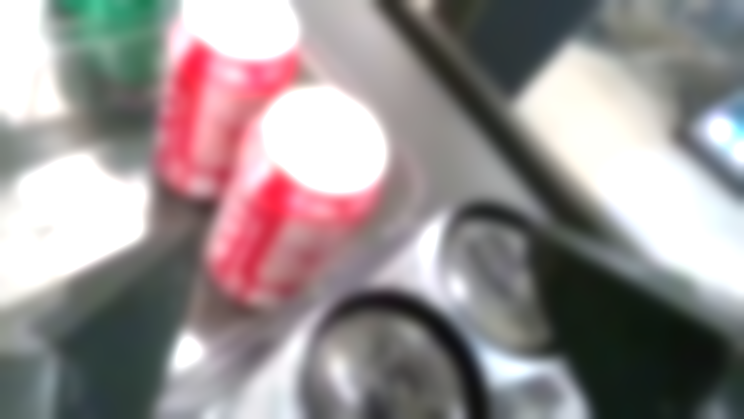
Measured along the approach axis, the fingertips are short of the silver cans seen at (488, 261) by 4.3 cm.
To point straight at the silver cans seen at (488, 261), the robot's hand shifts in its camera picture down.
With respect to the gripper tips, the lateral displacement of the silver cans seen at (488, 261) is 4.7 cm right.
